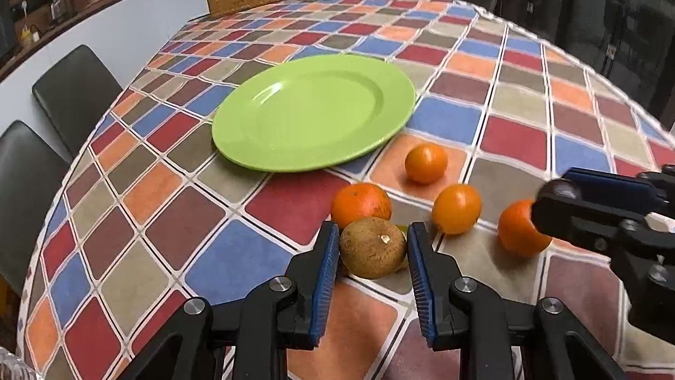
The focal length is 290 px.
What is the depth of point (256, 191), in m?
0.23
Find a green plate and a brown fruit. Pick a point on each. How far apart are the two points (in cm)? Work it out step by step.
Green plate: at (310, 113), depth ≈ 30.8 cm
Brown fruit: at (371, 245), depth ≈ 11.3 cm
Offset in the image plane ≈ 10.5 cm
Depth offset = 30.8 - 11.3 = 19.5 cm
Total distance = √(offset in the image plane² + depth offset²) = √(10.5² + 19.5²) = 22.1 cm
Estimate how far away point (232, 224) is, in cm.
20.7
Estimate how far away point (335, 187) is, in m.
0.23
